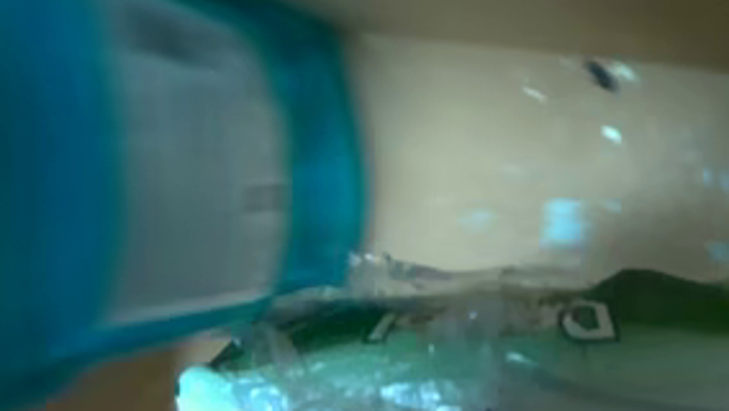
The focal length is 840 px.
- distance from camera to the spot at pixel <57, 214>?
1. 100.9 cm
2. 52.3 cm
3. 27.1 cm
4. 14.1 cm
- 4
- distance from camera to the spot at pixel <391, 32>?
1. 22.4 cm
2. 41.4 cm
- 1
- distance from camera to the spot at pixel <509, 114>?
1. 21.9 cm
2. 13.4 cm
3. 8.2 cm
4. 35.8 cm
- 1
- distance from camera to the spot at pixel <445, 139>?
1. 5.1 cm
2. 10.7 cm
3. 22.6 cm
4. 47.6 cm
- 3
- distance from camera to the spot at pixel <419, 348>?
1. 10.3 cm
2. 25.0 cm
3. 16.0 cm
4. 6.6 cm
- 4
